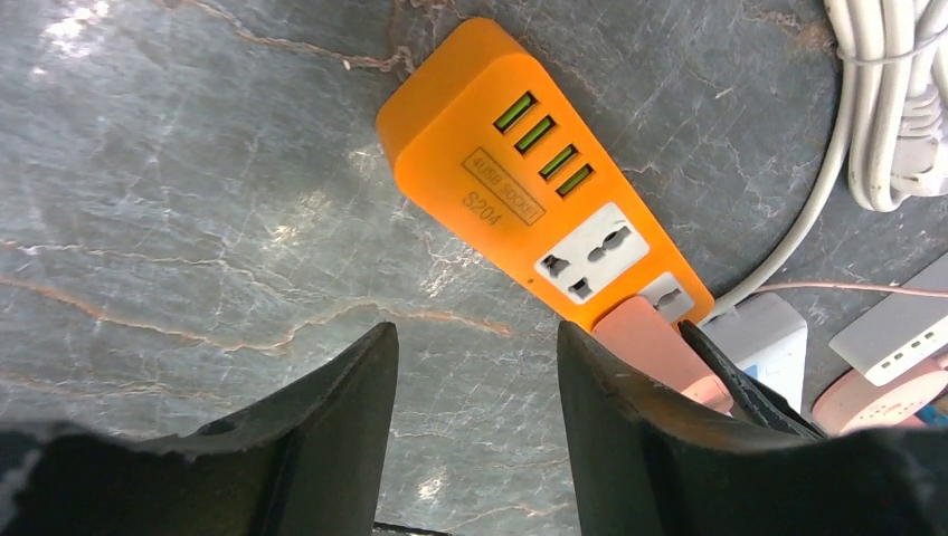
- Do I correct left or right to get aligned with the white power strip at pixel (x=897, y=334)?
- My answer: right.
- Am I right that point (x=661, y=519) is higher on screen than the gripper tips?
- No.
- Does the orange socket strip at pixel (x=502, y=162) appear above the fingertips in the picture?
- Yes.
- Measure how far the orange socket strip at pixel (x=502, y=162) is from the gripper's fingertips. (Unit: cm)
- 5.1 cm away.
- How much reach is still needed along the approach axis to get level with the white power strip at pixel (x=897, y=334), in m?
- 0.086 m more.
